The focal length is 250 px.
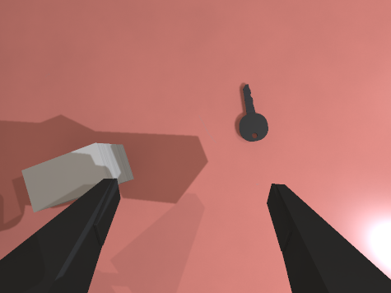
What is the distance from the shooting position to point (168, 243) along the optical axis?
20.0 cm

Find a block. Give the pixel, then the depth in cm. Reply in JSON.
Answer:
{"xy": [75, 173], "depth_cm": 16.4}

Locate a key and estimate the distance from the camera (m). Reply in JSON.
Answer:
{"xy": [252, 120], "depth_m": 0.190}

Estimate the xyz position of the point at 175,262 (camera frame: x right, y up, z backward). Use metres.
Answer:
(-0.016, -0.092, -0.199)

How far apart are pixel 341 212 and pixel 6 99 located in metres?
0.29

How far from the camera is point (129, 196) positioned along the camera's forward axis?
0.20 m

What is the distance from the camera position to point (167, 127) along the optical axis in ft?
0.66

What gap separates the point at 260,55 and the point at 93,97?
0.462ft

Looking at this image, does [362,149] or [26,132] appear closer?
[362,149]

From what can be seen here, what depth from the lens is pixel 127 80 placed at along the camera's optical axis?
0.21m

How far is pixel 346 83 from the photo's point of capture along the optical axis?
185 millimetres

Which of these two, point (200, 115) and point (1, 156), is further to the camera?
point (1, 156)

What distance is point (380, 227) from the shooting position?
18.0 centimetres

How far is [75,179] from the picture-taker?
164 mm

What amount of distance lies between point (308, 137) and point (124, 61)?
0.520 ft

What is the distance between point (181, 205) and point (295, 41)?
15.5cm

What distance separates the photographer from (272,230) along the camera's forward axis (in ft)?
0.62

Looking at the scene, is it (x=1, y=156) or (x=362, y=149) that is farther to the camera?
(x=1, y=156)

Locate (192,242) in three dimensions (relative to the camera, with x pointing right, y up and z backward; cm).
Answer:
(-0.3, -7.5, -19.7)
